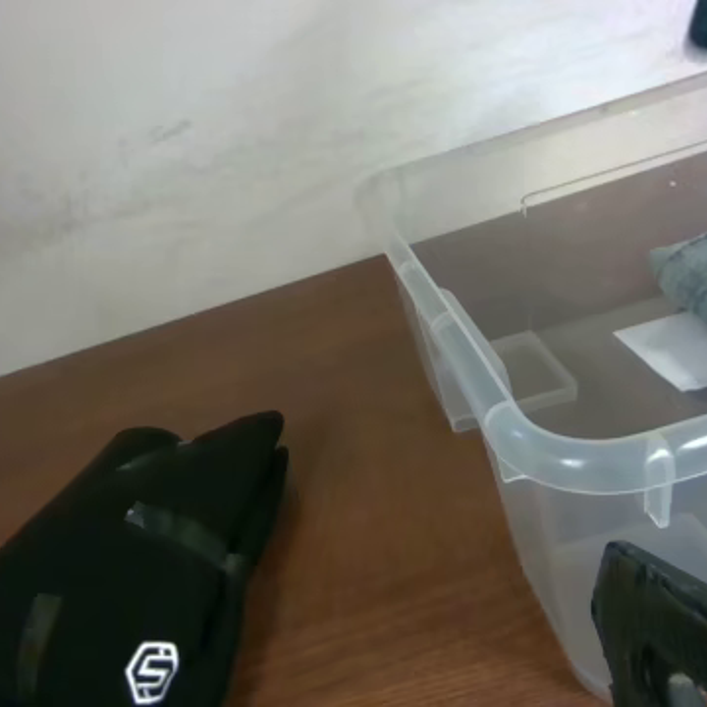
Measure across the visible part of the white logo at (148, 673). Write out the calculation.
Physical span ≈ 1.9 cm
Endpoints: (126, 673), (175, 673)
Span in pixels = 175 - 126 = 49 px
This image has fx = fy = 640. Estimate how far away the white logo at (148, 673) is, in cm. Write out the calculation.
Depth = focal length × physical span / span in pixels = 640 × 1.9 / 49 = 24.8 cm
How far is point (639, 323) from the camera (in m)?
0.401
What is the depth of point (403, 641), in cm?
26.9
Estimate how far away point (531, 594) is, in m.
0.271
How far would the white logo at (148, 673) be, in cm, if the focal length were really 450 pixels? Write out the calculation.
Depth = focal length × physical span / span in pixels = 450 × 1.9 / 49 = 17.4 cm
